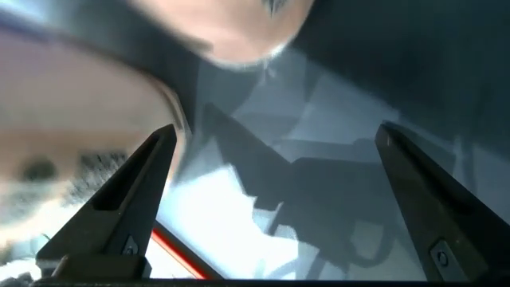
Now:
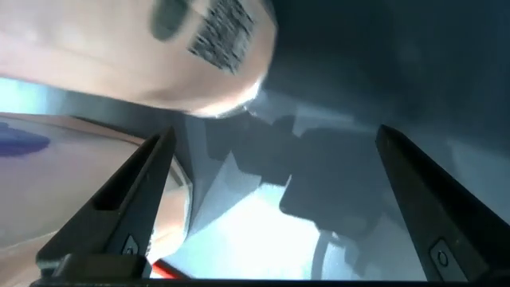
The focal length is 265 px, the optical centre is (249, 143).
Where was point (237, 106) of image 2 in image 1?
[258, 61]
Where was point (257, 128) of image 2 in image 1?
[272, 88]
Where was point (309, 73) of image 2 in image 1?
[340, 42]
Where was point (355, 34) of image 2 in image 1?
[396, 12]
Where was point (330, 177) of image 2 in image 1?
[336, 151]
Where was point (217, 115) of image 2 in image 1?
[235, 68]
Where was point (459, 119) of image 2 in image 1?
[479, 118]
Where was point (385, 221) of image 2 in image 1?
[382, 205]
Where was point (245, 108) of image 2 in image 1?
[265, 66]
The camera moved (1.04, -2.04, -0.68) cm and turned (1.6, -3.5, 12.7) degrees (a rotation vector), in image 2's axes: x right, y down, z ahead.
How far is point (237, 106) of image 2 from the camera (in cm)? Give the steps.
Same point in image 1: (258, 61)
Lens distortion: small
Corrected for the turn = (258, 61) rotated by (-1.6, 3.5, -12.7) degrees = (257, 67)
Parallax in y = 67 - 106 = -39 px
Pixels from centre = 67 - 143 = -76 px
Depth = (focal length * move down - pixels from centre * move ahead) / parallax = (265 * (-2.04) - (-76) * (-0.68)) / (-39) = (-540.6 - 51.68) / (-39) = -592.28 / (-39) = 15.2 cm
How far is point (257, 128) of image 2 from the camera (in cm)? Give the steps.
Same point in image 1: (272, 88)
Lens distortion: small
Corrected for the turn = (272, 88) rotated by (-1.6, 3.5, -12.7) degrees = (276, 90)
Parallax in y = 90 - 128 = -38 px
Pixels from centre = 90 - 143 = -53 px
Depth = (focal length * move down - pixels from centre * move ahead) / parallax = (265 * (-2.04) - (-53) * (-0.68)) / (-38) = (-540.6 - 36.04) / (-38) = -576.64 / (-38) = 15.2 cm
